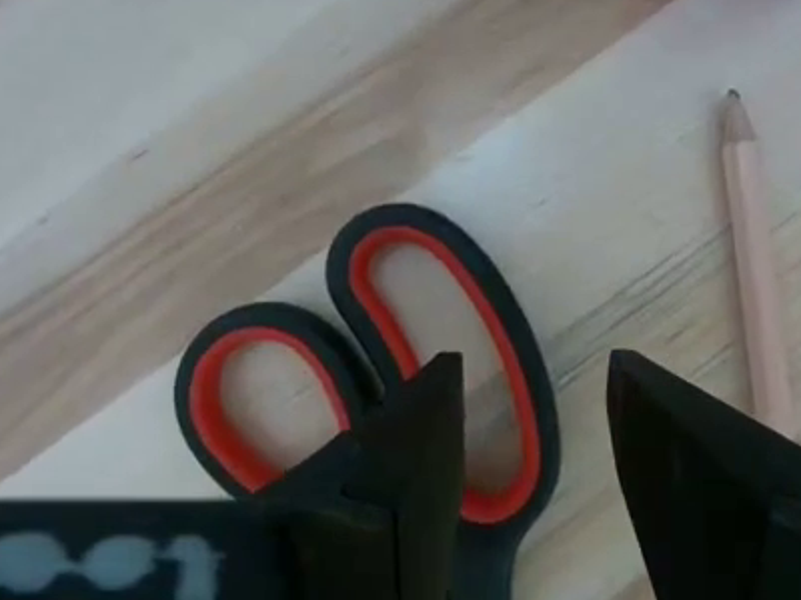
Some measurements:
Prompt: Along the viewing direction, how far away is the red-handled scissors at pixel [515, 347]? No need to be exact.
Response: About 5 in.

